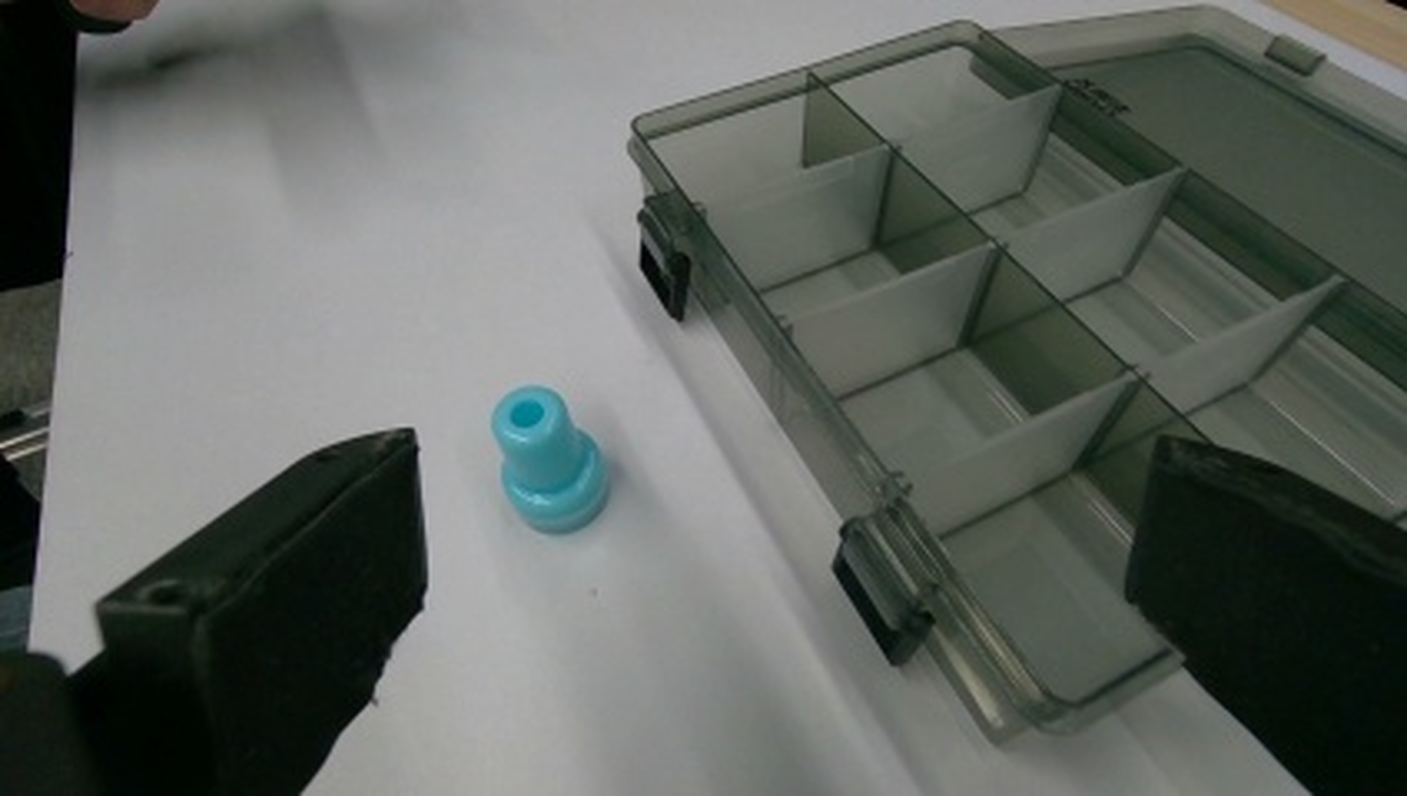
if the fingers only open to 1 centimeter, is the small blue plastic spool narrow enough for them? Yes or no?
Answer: no
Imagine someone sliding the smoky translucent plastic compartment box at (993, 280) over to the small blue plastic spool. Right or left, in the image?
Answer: left
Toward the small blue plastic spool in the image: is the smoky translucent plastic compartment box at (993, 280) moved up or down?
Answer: down
